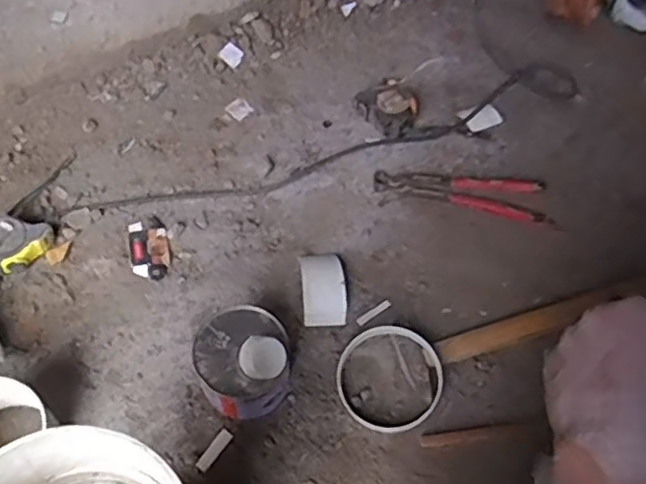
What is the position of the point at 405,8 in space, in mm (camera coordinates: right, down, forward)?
(134, -381, 1095)

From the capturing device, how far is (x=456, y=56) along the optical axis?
1.04 m

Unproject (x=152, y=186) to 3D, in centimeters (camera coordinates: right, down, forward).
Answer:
(-23.6, -7.7, 92.0)

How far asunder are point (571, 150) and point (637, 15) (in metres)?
0.26

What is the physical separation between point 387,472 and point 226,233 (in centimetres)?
36.2

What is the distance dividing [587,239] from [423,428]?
343 millimetres

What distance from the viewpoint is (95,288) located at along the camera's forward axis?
32.82 inches

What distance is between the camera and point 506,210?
0.89 m

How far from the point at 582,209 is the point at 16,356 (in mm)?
741

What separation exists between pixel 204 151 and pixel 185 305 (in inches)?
9.61

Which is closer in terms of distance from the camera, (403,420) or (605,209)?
(403,420)

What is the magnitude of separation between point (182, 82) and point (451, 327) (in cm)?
54.3

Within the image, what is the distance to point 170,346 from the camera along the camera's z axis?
2.605ft

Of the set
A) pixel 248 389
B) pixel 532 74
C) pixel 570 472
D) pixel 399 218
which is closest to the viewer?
pixel 570 472

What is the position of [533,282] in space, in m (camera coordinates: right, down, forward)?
(0.261, 0.050, 0.837)

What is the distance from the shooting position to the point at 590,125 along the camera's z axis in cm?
97.1

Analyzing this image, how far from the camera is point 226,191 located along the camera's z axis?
912 mm

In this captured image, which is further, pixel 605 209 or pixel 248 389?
pixel 605 209

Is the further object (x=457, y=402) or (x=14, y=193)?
(x=14, y=193)

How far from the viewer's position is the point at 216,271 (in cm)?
84.7

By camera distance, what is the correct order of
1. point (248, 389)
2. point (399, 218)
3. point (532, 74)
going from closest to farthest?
point (248, 389) < point (399, 218) < point (532, 74)

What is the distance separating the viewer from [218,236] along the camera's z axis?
875 mm

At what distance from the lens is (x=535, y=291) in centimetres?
83.2
